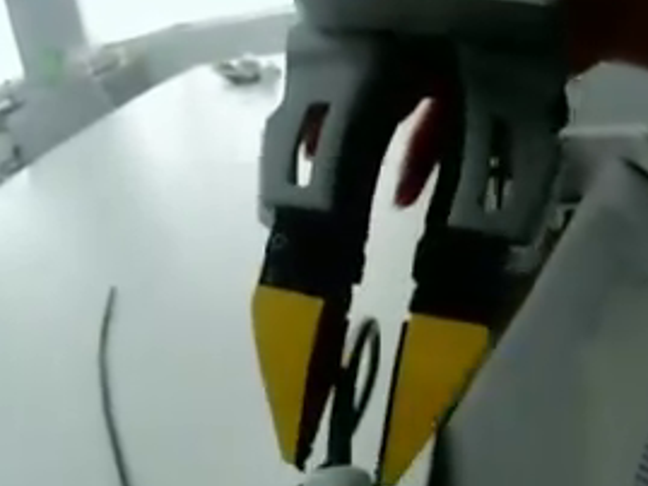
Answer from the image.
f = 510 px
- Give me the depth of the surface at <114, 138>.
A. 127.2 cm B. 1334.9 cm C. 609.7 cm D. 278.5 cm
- A.
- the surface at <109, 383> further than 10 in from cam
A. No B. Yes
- B.
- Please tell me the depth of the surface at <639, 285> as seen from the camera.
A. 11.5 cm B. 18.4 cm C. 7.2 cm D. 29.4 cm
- B.
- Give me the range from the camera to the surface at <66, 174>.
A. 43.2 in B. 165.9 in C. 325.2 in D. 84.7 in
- A.
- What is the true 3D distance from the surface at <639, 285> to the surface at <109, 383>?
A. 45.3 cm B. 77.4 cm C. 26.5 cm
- A.
